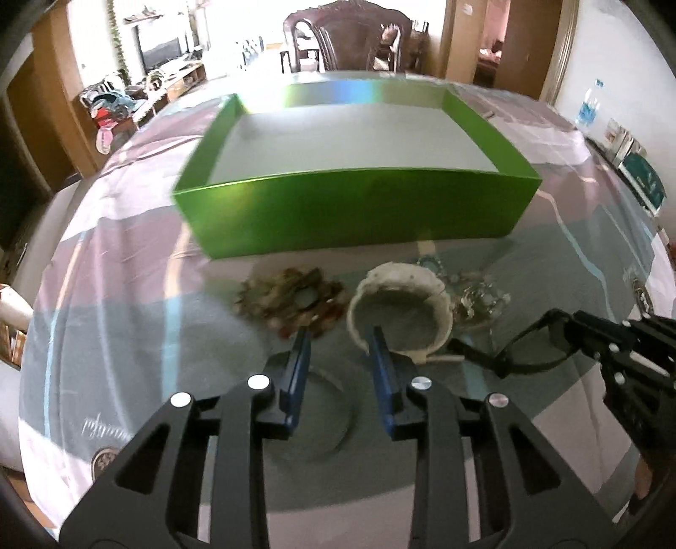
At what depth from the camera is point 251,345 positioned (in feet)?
0.523

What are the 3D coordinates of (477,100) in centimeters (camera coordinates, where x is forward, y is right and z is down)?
(44.5, 32.2, -38.8)

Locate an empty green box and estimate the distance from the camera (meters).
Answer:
(359, 211), 0.171 meters

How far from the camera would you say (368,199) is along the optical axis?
16.2cm

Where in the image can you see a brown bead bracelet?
(292, 296)

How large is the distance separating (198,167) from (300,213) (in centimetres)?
9.8

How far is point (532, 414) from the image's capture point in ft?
0.407

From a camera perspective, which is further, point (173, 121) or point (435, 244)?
point (173, 121)

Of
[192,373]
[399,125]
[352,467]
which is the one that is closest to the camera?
[352,467]

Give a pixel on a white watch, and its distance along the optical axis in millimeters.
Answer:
(402, 308), 174 millimeters

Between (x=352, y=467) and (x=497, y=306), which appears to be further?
(x=497, y=306)

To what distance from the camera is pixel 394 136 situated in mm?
299

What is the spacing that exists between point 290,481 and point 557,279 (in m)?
0.275

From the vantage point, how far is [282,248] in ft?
0.637

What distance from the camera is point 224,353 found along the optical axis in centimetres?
15.5

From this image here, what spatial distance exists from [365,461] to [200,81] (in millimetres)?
5135

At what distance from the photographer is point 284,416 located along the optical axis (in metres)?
0.065

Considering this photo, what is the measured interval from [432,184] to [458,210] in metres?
0.039

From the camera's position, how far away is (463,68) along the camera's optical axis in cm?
148.6

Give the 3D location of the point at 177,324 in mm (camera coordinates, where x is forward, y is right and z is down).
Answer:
(165, -121, 42)
